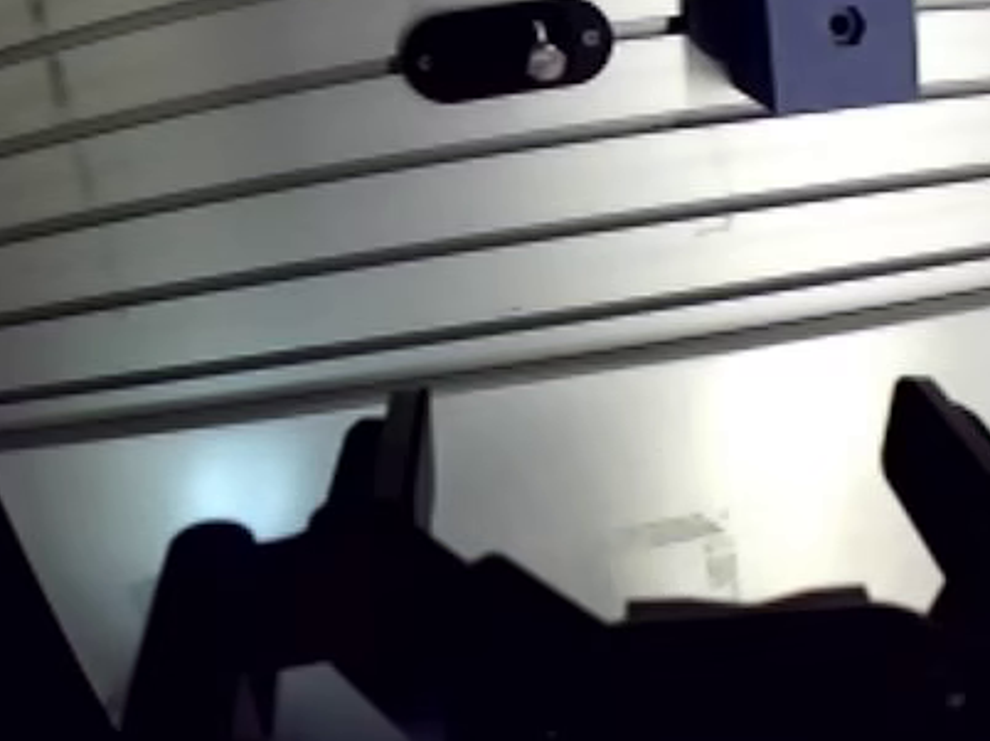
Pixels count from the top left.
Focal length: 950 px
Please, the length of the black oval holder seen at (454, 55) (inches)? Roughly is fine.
4 inches

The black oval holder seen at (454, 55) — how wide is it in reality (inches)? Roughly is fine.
2 inches

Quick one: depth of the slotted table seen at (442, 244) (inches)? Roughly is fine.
20 inches

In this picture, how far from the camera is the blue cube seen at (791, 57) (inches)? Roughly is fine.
16 inches

